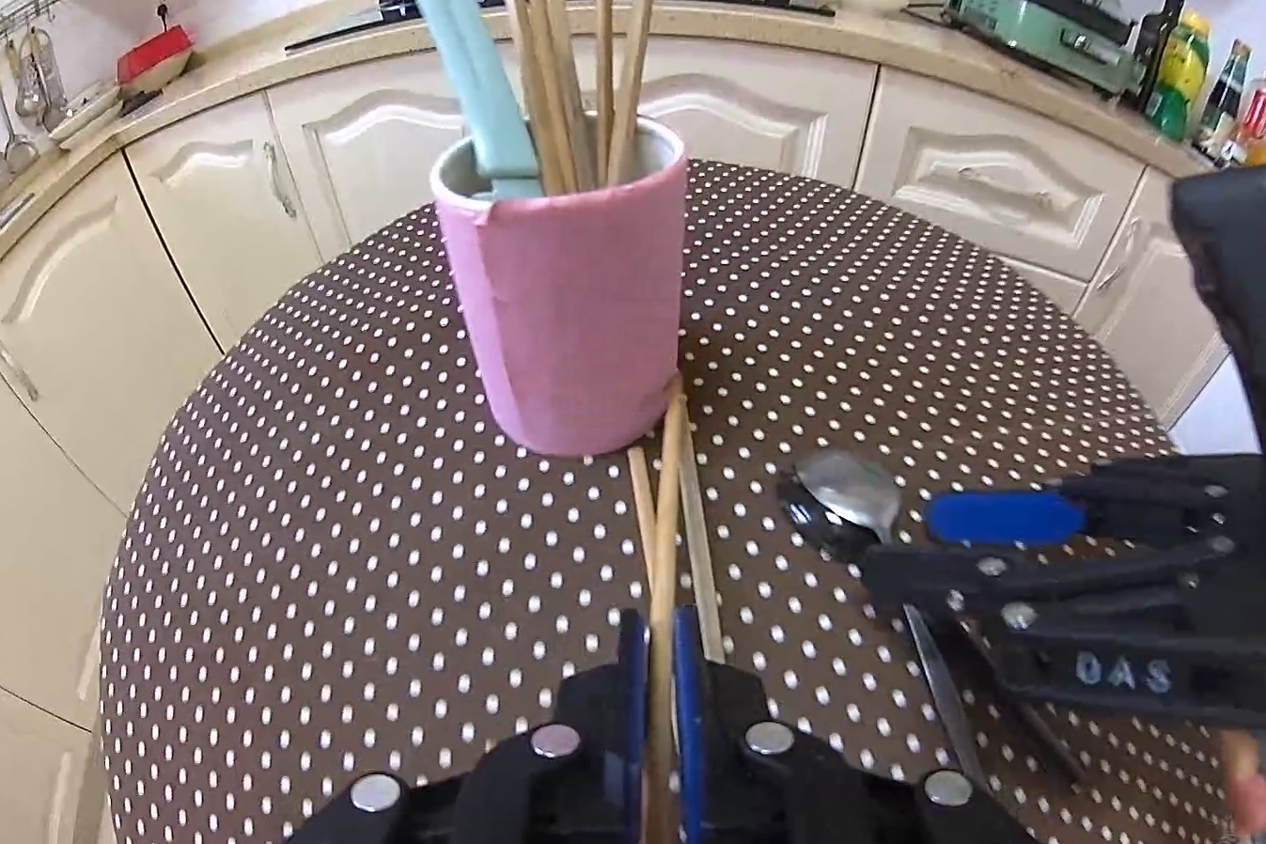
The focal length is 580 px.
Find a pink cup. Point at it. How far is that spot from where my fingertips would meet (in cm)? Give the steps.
Where the fingertips would meet: at (650, 631), depth ≈ 13.1 cm
Pink cup: at (566, 286), depth ≈ 15.7 cm
Ahead = object depth - fingertip depth = 15.7 - 13.1 = 2.6 cm
Right of the fingertips ≈ -2.4 cm
Down from the fingertips ≈ -9.0 cm
Straight-line distance = √(ahead² + right² + down²) = √(2.6² + (-2.4)² + (-9.0)²) = 9.7 cm
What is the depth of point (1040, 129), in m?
0.48
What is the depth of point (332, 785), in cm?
14.8
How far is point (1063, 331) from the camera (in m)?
0.28
